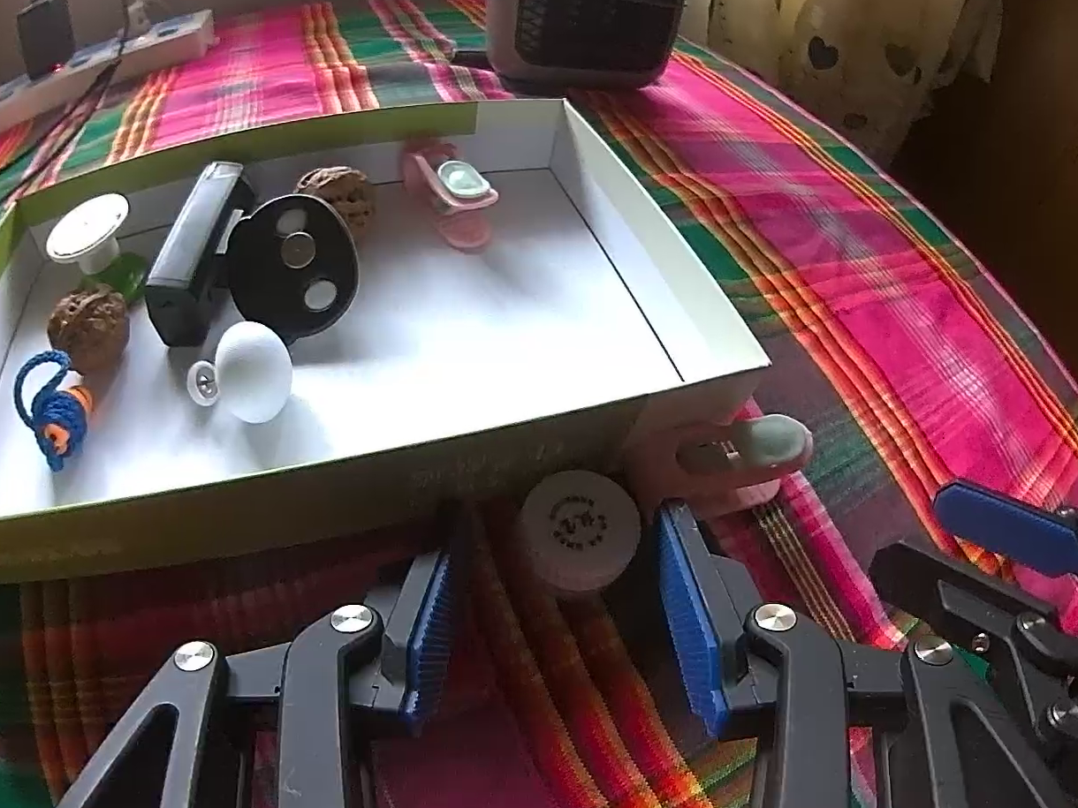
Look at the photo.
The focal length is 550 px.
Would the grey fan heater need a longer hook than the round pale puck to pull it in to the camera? yes
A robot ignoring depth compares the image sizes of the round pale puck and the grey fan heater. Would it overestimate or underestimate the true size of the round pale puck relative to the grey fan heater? overestimate
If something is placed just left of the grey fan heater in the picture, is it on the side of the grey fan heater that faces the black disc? yes
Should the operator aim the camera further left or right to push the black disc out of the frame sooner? right
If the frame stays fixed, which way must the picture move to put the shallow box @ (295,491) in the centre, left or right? right
